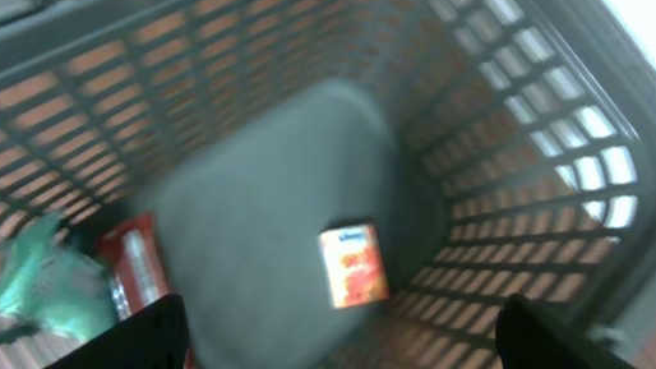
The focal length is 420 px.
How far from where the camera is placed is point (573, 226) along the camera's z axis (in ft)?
0.968

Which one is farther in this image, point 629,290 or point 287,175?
point 287,175

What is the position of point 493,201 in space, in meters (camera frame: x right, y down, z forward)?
(0.158, 0.016, 0.390)

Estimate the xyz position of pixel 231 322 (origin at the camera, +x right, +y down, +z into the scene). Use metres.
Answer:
(-0.089, 0.128, 0.392)

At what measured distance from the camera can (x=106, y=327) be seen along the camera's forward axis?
0.342 m

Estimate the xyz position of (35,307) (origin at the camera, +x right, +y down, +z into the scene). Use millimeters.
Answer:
(-193, 81, 280)

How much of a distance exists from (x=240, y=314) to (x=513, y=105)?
30.3 cm

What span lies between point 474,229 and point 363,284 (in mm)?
124

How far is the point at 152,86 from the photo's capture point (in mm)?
267

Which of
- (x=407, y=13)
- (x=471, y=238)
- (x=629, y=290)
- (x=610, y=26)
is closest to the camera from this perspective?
(x=629, y=290)

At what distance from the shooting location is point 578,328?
0.695 ft

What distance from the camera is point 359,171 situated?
0.450m

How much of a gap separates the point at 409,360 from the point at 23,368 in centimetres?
24.7

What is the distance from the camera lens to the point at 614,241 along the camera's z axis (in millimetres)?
249

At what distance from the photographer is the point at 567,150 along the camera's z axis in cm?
30.1

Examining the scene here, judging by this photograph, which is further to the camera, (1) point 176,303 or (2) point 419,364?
(2) point 419,364

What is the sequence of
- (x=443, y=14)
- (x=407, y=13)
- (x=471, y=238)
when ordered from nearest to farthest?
1. (x=443, y=14)
2. (x=407, y=13)
3. (x=471, y=238)

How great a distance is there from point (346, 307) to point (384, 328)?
57mm

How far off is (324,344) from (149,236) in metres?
0.192

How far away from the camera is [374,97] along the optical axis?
456mm

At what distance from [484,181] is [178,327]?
35.2 cm

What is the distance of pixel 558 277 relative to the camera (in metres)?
0.262

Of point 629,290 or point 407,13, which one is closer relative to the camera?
point 629,290
